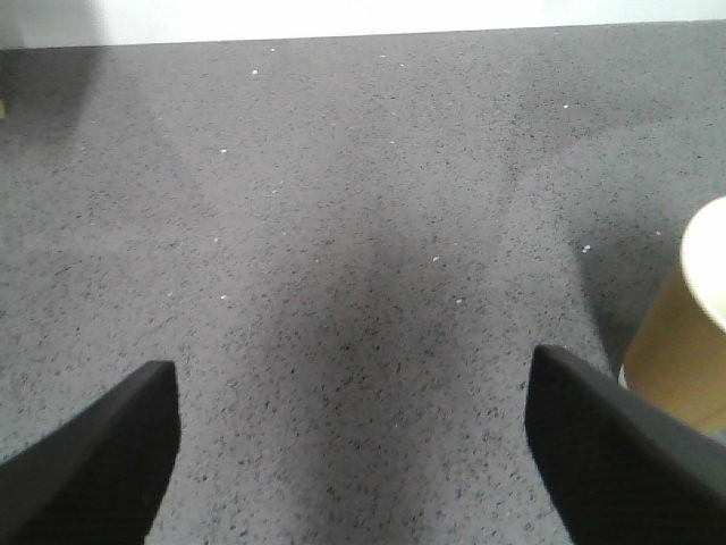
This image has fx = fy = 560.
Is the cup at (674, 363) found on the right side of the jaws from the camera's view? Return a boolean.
true
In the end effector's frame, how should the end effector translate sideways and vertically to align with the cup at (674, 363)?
0.168 m right; 0.088 m down
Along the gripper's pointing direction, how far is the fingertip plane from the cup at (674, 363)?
about 0.141 m
